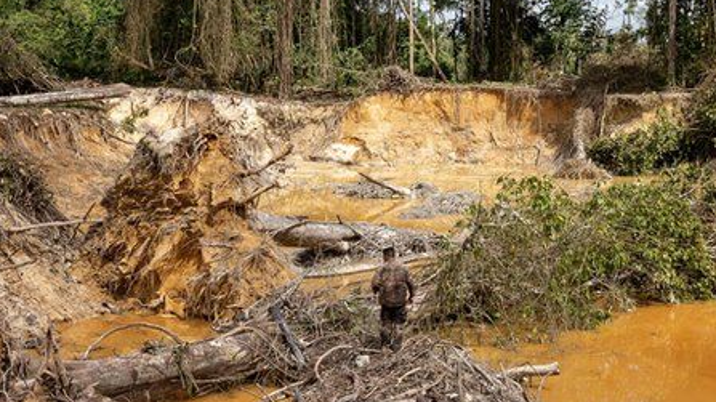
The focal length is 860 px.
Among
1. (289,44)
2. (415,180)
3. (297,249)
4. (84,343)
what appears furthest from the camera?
(289,44)

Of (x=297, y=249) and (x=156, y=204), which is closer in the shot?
(x=156, y=204)

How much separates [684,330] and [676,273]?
1.43 meters

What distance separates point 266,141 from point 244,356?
54.0 ft

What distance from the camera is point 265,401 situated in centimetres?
776

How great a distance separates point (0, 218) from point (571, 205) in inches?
278

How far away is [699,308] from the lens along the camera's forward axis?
11.1 metres

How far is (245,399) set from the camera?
8.11 m

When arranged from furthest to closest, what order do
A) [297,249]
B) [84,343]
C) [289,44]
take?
[289,44] → [297,249] → [84,343]

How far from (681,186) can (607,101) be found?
10.5 metres

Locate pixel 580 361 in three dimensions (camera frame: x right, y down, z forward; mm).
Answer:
(2378, 1689, 9197)

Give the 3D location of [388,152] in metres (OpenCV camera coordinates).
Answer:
(0.93, -1.46, 25.55)

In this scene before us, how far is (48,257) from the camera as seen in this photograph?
10.9 m

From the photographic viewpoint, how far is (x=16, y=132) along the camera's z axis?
16.5 metres

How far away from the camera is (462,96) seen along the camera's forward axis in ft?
85.2

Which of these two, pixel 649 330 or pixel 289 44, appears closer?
pixel 649 330

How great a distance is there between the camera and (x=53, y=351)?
6602 mm

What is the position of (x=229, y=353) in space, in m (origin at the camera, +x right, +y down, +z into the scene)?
(-1.16, 1.38, 8.19)

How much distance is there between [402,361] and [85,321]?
5214 mm

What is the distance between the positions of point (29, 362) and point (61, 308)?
13.3 ft

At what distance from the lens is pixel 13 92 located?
1952cm

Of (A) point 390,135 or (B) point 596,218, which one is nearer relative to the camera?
(B) point 596,218

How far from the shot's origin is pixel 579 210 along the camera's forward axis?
11647mm
